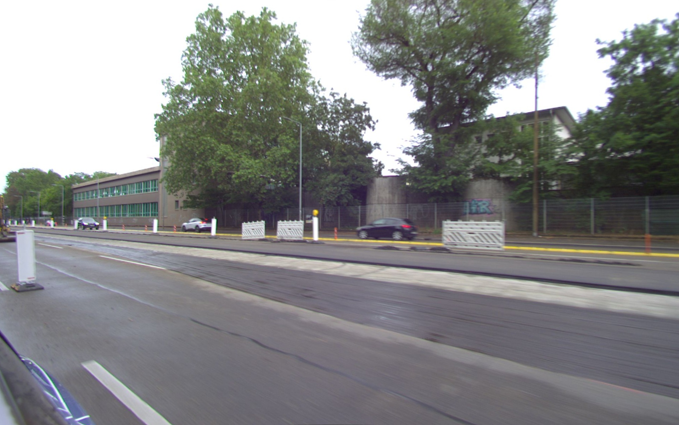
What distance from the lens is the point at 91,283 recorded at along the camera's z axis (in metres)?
8.17

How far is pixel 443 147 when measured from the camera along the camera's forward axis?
27181 mm

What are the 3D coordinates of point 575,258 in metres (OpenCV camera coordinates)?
(6.88, 1.31, 10.43)

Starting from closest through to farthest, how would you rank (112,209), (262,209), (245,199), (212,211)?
(262,209), (245,199), (212,211), (112,209)

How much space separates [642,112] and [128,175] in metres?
76.2

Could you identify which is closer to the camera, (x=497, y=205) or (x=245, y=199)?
(x=497, y=205)

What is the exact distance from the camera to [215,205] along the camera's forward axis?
51702 mm

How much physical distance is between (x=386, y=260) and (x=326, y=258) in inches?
79.9

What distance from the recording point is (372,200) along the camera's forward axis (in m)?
33.3

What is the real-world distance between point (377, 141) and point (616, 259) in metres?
28.8

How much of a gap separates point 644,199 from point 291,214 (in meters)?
30.2

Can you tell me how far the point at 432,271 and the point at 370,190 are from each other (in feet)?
81.8

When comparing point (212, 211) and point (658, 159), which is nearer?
point (658, 159)

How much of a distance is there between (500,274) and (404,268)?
241cm

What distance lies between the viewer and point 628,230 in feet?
72.1

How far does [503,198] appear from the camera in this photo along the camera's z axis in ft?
84.3

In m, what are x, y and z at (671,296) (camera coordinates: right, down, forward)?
(5.58, 1.38, 6.05)

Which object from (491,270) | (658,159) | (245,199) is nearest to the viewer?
(491,270)

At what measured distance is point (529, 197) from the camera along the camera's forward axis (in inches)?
940

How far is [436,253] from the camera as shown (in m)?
11.8

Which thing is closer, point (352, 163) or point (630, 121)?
point (630, 121)

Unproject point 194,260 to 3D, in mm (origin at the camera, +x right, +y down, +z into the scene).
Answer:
(-5129, 1659, 12383)

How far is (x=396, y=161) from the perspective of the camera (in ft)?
98.2
